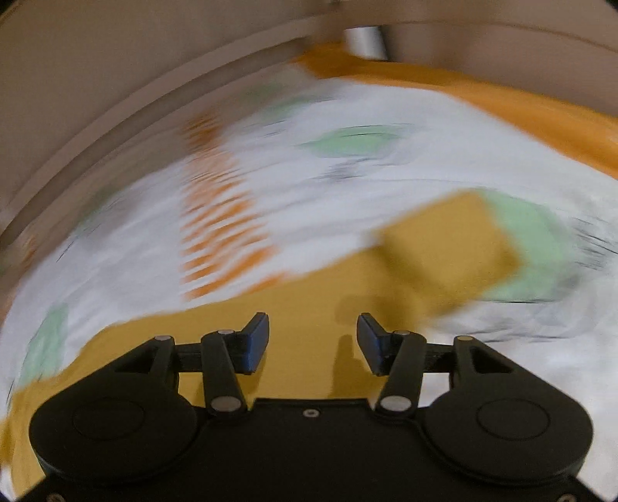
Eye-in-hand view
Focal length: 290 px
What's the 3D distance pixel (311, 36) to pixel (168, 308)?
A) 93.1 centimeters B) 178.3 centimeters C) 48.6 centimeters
A
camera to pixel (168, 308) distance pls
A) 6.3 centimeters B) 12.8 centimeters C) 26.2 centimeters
C
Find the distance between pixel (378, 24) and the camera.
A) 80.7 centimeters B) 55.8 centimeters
B
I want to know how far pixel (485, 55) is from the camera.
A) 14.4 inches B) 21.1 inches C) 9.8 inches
A
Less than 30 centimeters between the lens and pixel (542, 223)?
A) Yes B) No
A
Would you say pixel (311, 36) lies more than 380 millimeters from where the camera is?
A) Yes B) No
A
